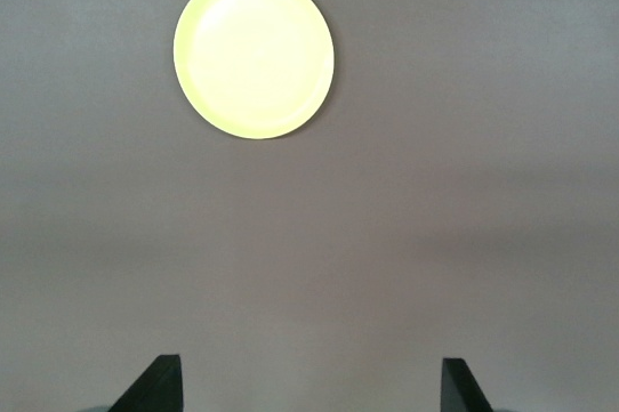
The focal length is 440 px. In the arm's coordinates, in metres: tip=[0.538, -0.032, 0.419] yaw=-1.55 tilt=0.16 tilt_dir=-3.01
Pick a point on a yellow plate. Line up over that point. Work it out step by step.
Yellow plate: at (252, 49)
Where the gripper would land: (327, 167)
Error right in the image ≈ -0.085 m
Error up in the image ≈ 0.144 m
Image right, in the arm's axes = (cos(yaw), sin(yaw)) = (cos(-1.55), sin(-1.55)) = (0.021, -1.000)
Image up, in the arm's axes = (-sin(yaw), cos(yaw)) = (1.000, 0.021)
Move = error right * image right + error up * image up = -0.085 * (0.021, -1.000) + 0.144 * (1.000, 0.021) = (0.142, 0.088) m
Target = tip + move = (0.538, -0.032) + (0.142, 0.088) = (0.680, 0.056) m
Length of the move = sqrt(0.142^2 + 0.088^2) = 0.167 m
Lined up before moving (within 0.02 m)? 0.167 >= 0.02, so no
